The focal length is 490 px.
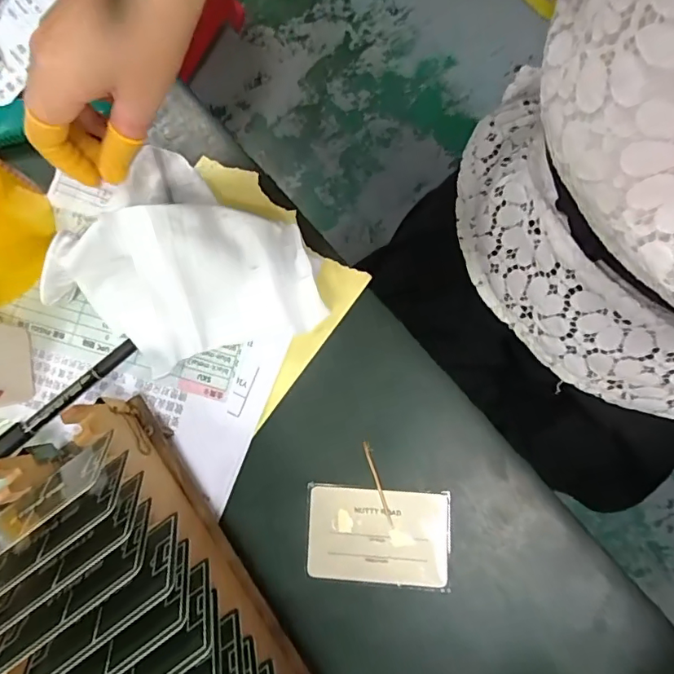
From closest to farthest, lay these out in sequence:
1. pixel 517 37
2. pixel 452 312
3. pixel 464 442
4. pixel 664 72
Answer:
pixel 664 72, pixel 464 442, pixel 452 312, pixel 517 37

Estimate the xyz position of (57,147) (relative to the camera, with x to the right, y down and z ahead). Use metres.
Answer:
(-0.158, -0.107, 0.270)

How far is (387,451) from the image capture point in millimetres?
322

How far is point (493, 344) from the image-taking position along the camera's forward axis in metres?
0.479

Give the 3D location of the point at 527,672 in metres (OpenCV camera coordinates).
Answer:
(0.115, 0.203, 0.312)

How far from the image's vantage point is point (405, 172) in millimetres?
1122

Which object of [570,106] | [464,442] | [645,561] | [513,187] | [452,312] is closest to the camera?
[570,106]

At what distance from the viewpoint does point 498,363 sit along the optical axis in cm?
48.8

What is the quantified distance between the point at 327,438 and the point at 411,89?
1.051m

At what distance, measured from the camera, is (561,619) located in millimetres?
312

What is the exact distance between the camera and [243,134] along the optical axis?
3.790ft

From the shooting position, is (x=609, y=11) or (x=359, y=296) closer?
(x=609, y=11)

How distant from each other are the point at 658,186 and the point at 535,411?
29.4 centimetres

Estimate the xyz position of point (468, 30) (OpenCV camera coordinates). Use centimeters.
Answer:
(30.4, -71.5, 113.4)

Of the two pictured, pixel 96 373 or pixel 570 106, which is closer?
pixel 570 106

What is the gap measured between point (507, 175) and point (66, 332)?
14.13 inches

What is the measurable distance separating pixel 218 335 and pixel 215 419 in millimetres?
56

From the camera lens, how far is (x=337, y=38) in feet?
3.858

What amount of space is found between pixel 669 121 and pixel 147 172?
0.307 m

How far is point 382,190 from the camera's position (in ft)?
3.677

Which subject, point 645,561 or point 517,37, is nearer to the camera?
point 645,561

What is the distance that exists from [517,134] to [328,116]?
31.97 inches

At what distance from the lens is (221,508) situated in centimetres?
32.0
